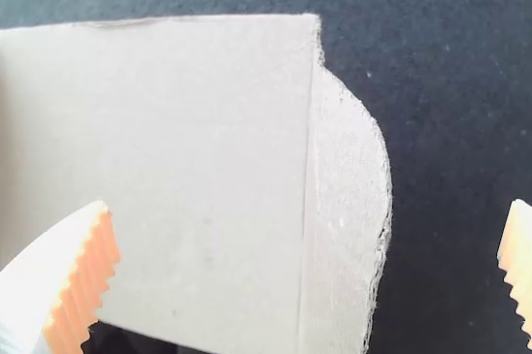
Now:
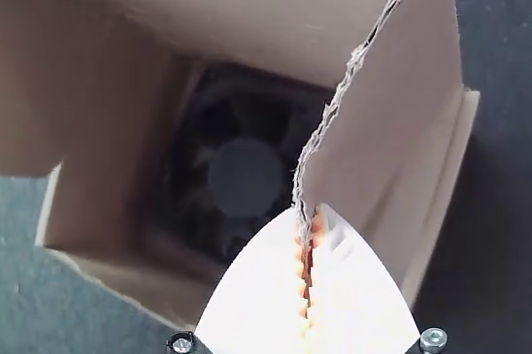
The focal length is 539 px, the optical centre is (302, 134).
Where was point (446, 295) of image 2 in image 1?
out of view
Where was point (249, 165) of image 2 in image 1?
out of view
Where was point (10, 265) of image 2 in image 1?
out of view
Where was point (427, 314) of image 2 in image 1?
out of view
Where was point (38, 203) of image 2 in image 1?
out of view
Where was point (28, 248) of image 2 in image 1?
out of view
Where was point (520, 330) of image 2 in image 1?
out of view
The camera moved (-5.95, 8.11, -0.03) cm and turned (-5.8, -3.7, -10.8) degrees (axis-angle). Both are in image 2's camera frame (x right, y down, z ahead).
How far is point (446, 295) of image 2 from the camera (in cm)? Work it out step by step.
Match in image 1: out of view, so can't triangulate
Estimated depth: about 26.1 cm
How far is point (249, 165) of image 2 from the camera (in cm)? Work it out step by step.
Match in image 1: out of view, so can't triangulate
Estimated depth: about 27.7 cm
